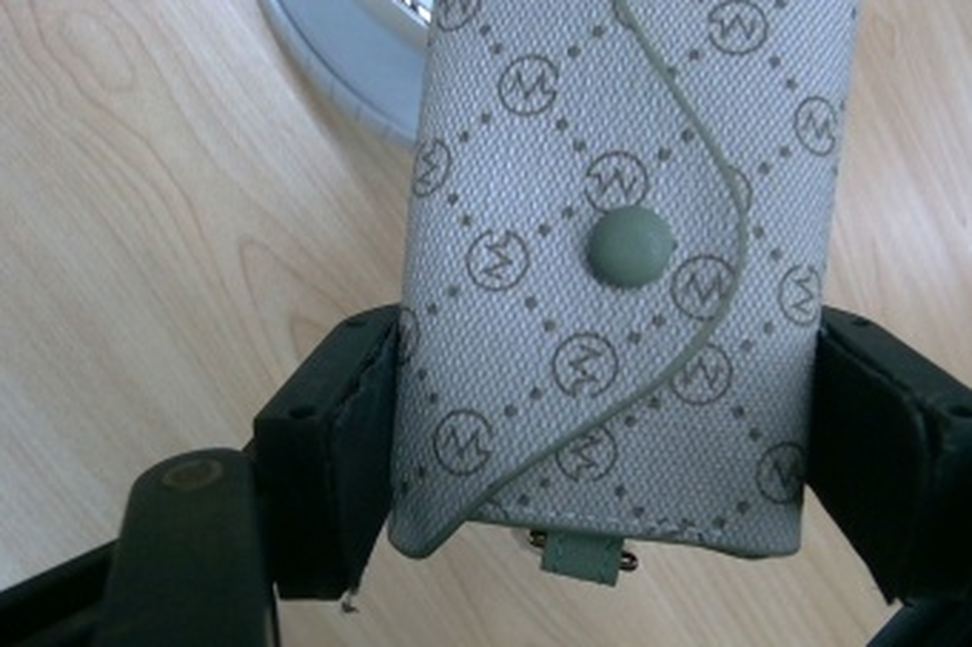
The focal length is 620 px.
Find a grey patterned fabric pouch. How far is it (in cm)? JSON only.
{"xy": [628, 249], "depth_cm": 7.8}
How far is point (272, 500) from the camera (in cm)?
6.6
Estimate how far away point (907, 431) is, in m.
0.07
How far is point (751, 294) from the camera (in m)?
0.08
